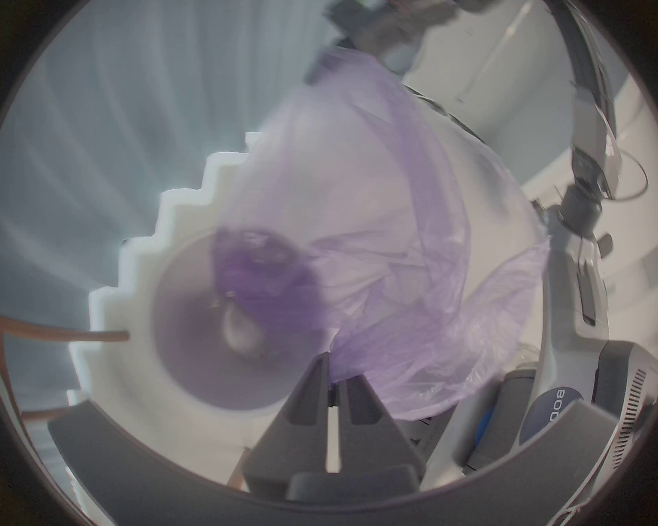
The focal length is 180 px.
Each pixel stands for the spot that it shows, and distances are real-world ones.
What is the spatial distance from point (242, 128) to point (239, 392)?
0.667 m

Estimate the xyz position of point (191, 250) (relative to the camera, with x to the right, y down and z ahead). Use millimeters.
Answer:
(-178, -16, 197)

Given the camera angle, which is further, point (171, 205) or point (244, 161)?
point (244, 161)

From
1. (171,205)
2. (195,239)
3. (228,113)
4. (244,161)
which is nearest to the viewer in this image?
(195,239)

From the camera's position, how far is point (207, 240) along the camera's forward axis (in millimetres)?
203

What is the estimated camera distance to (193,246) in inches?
7.64

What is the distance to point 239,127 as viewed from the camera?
0.433 meters

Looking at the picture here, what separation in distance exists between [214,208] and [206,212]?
0.082 feet

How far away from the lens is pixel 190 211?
449mm

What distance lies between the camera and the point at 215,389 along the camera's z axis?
177mm

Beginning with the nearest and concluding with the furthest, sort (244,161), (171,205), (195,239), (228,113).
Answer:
(195,239) < (228,113) < (171,205) < (244,161)

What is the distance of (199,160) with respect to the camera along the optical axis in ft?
1.349

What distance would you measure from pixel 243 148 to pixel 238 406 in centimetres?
68.8

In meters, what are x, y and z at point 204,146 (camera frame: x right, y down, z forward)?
(-0.401, -0.379, 0.439)

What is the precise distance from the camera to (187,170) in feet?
1.188

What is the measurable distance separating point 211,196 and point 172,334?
45.4 cm

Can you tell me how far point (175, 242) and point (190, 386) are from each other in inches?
16.75

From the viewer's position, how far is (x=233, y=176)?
20.46 inches

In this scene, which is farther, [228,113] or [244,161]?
[244,161]

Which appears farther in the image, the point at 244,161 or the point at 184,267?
the point at 244,161

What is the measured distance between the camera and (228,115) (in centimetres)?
38.7

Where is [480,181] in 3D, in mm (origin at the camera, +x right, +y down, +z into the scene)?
(1041, -557, 916)

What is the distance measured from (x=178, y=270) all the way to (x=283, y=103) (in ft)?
2.220
